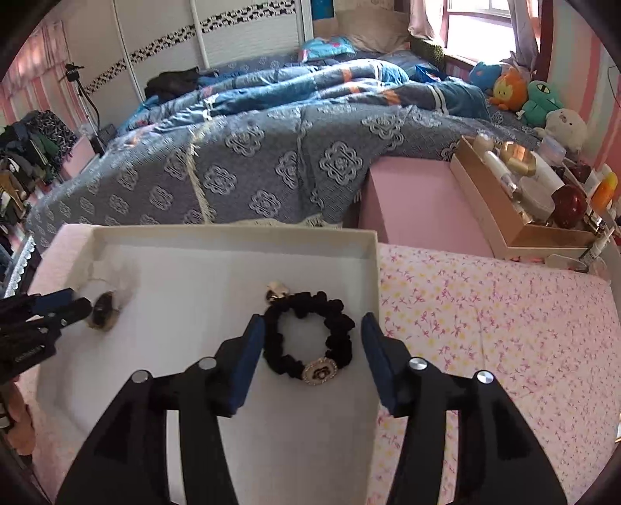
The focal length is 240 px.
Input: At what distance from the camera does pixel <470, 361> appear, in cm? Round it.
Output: Close to 14 cm.
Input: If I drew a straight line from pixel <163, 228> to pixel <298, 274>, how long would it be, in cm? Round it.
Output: ~13 cm
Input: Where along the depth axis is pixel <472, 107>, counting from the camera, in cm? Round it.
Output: I'd say 49 cm.
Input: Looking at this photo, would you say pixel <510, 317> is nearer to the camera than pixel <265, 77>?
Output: yes
